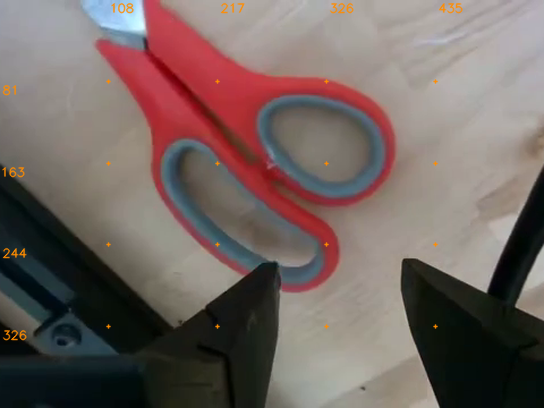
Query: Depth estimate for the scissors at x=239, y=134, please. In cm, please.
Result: 12.8 centimetres
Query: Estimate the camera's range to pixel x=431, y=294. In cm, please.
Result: 8.2 centimetres
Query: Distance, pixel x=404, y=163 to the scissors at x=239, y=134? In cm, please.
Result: 6.0 centimetres
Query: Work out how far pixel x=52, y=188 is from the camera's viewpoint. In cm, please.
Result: 14.2 centimetres
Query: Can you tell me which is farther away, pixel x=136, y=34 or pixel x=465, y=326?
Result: Pixel x=136, y=34
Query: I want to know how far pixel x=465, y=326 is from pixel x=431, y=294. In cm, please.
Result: 1.4 centimetres
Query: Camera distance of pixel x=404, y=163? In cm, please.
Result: 13.0 centimetres
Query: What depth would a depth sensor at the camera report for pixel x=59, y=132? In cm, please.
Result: 13.5 centimetres
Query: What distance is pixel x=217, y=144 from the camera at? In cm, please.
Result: 12.7 centimetres
